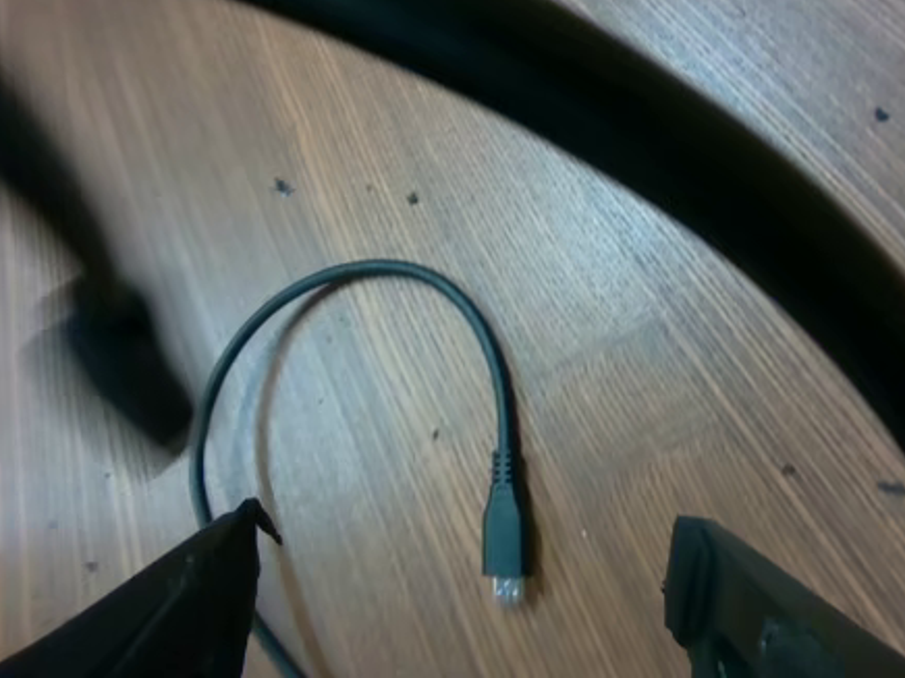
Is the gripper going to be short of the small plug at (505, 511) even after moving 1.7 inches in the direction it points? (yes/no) yes
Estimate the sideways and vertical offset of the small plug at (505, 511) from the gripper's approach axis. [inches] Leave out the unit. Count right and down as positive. 0.4, 3.0
